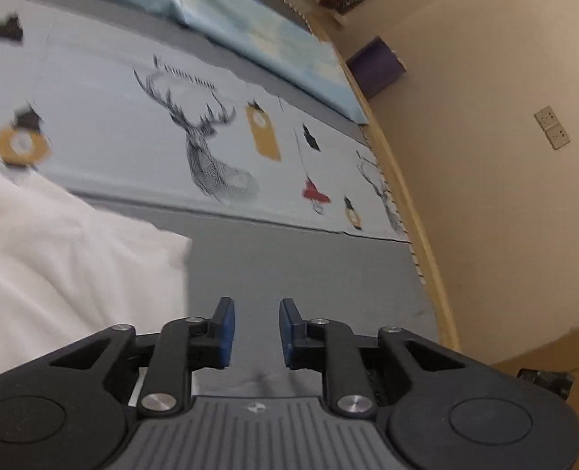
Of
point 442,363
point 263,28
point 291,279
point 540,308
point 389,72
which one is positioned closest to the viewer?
point 442,363

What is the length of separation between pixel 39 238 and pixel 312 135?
0.621m

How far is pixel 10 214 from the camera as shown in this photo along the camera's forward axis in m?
0.203

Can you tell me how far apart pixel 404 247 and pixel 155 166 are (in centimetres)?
71.1

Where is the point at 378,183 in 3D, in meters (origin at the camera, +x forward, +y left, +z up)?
(0.928, -0.257, 0.145)

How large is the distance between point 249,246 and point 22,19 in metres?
0.449

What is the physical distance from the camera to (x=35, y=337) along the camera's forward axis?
18.6 cm

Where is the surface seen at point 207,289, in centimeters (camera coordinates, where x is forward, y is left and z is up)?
(34.2, 8.6, -5.8)

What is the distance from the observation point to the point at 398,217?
93.4cm

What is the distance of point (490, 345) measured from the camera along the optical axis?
3.526 feet

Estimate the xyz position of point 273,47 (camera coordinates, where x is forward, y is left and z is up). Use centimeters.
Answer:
(78.8, 3.4, 50.0)

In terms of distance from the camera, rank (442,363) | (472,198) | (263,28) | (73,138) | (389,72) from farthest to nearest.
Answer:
1. (389,72)
2. (472,198)
3. (263,28)
4. (73,138)
5. (442,363)

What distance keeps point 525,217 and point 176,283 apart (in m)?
1.251

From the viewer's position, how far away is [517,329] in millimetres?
1016

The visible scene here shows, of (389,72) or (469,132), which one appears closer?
(469,132)

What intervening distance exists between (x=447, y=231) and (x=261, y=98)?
0.961 meters

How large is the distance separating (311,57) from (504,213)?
0.909 metres

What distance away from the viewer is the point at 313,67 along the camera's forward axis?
0.951 metres

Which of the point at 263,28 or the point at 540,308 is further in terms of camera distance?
the point at 540,308

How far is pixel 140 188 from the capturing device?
327 mm

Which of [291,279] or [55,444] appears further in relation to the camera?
[291,279]

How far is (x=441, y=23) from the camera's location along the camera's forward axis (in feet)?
4.102

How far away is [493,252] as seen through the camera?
3.650 feet
